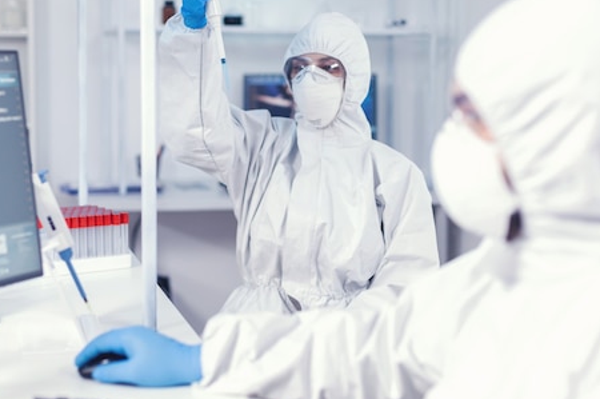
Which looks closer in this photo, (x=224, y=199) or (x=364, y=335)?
(x=364, y=335)

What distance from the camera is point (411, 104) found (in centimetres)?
470

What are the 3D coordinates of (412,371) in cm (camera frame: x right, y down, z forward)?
(14, 22, 137)

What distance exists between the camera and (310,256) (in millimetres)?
2421

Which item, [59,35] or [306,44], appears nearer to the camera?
[306,44]

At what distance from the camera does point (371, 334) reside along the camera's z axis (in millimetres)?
1405

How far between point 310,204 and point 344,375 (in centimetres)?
106

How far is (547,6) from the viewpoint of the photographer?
3.61ft

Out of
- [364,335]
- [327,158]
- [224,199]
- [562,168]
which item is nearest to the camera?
[562,168]

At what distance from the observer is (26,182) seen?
1.45 m

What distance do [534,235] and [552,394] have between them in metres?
0.17

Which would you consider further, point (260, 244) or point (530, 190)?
point (260, 244)

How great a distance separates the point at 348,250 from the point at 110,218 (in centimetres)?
54

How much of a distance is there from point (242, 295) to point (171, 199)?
1.68 meters

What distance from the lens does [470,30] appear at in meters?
4.73

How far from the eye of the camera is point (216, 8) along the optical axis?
6.91 ft

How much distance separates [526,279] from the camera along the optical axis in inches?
45.3

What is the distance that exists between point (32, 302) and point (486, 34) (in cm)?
112

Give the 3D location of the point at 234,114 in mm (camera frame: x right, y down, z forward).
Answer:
(-156, -201, 2495)

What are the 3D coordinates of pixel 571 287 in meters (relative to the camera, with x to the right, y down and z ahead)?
(0.28, 0.09, 1.11)

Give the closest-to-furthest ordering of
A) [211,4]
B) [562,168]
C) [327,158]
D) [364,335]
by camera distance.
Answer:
[562,168] < [364,335] < [211,4] < [327,158]

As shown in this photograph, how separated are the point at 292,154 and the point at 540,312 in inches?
58.0

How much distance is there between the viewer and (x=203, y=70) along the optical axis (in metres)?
2.27
